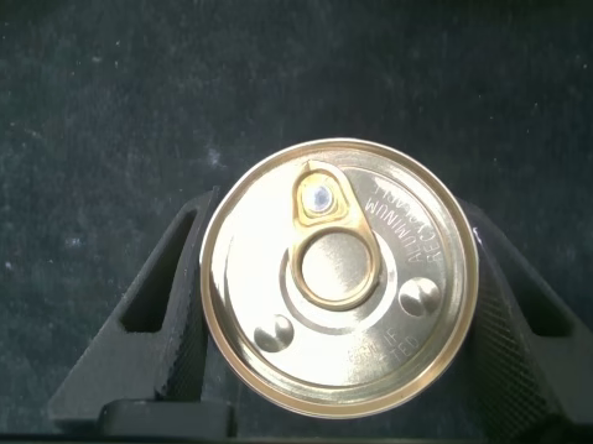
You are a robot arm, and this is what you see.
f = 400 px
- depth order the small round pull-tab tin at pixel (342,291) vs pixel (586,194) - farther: pixel (586,194)
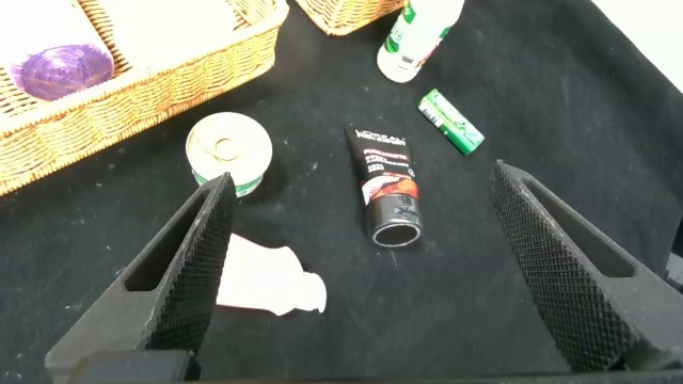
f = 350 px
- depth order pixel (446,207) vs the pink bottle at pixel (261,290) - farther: pixel (446,207)
